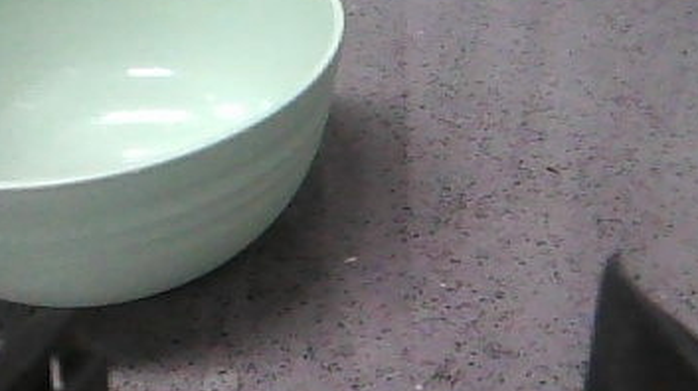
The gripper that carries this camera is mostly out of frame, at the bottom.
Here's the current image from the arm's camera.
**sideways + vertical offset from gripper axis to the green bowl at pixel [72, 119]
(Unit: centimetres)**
Left: 12.3 cm / down: 9.7 cm

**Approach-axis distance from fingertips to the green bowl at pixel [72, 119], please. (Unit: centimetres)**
Roughly 33.0 cm

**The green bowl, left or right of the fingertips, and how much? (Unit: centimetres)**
Left: 12.3 cm

